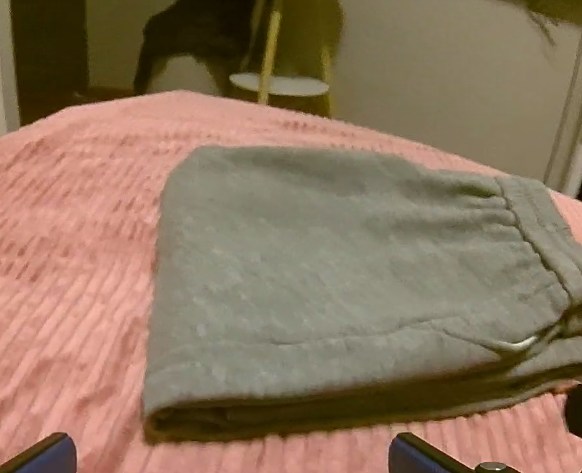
Query: Pixel <451, 292> to pixel <102, 359>, how far, in centimeters? Format: JSON
Result: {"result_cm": 23.3}
Query: Give me the depth of pixel <25, 12>. [centimeters] Format: JSON
Result: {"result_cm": 218.5}
Query: Find the difference in distance from the camera, pixel <414, 47> versus pixel <451, 292>. [centimeters] Format: JSON
Result: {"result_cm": 159.9}
Query: Find the distance between pixel <102, 359> and the camera. [centimeters] Format: JSON
Result: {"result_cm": 28.1}
Query: How far from pixel <288, 162> is pixel <25, 12>, in centimeters? Format: JSON
Result: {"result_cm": 258.4}
